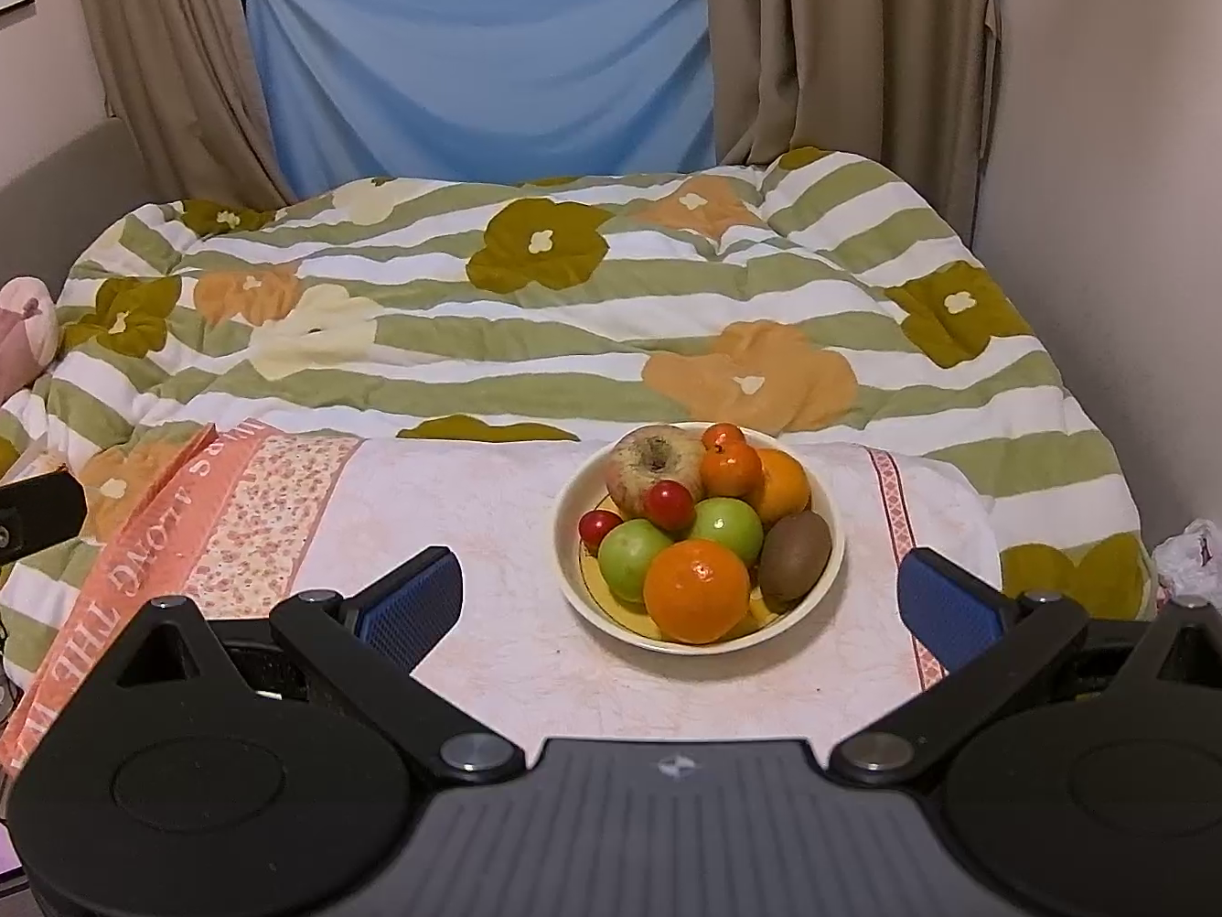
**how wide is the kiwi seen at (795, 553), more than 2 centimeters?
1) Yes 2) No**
1)

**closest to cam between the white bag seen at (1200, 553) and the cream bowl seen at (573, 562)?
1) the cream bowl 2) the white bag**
1)

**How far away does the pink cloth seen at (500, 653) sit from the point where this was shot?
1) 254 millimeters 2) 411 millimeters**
2)

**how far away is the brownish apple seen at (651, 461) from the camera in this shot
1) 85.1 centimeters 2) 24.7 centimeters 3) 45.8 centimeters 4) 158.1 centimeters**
3)

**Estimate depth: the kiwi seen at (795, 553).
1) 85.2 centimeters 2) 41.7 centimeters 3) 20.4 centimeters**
2)

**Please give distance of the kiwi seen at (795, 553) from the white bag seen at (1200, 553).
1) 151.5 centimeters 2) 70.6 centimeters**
2)

